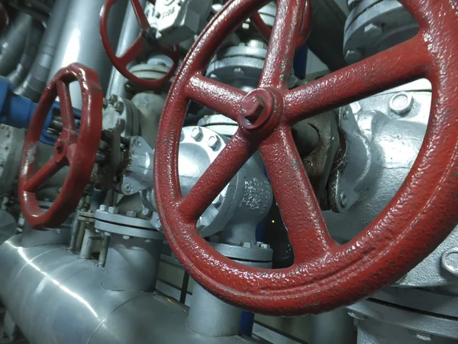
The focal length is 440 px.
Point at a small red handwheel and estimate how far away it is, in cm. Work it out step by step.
Pixel: (63, 146)
Endpoints: (40, 228), (83, 66)
Size in pixels = sqrt((83 - 40)^2 + (228 - 66)^2) = 168 px
Actual size ≈ 27.3 cm
Distance from the camera = focal length * actual size / size in pixels = 440 * 27.3 / 168 = 71.5 cm
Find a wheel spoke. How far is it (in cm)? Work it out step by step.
Pixel: (358, 80)
Endpoints: (285, 111), (427, 53)
Size in pixels = sqrt((427 - 285)^2 + (111 - 53)^2) = 153 px
Actual size ≈ 14.2 cm
Distance from the camera = focal length * actual size / size in pixels = 440 * 14.2 / 153 = 40.8 cm
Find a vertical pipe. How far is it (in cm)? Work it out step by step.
Pixel: (131, 264)
Endpoints: (104, 288), (161, 240)
Size in pixels = sqrt((161 - 104)^2 + (288 - 240)^2) = 75 px
Actual size ≈ 14.2 cm
Distance from the camera = focal length * actual size / size in pixels = 440 * 14.2 / 75 = 83.3 cm
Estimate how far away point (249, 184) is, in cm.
65.5
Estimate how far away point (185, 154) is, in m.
0.66
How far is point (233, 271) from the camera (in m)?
0.44
